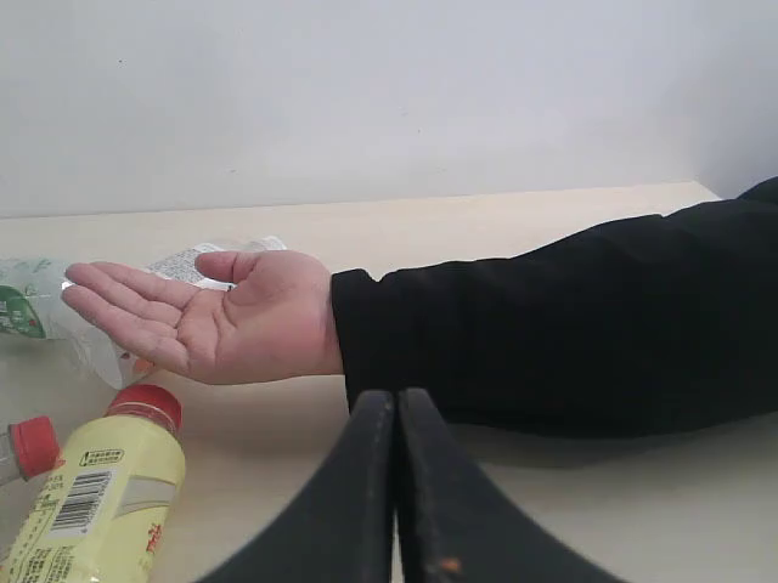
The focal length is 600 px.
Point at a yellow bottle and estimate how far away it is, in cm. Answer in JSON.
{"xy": [85, 487], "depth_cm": 27.3}
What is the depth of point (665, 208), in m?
0.665
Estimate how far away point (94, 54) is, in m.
0.602
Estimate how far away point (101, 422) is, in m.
0.309
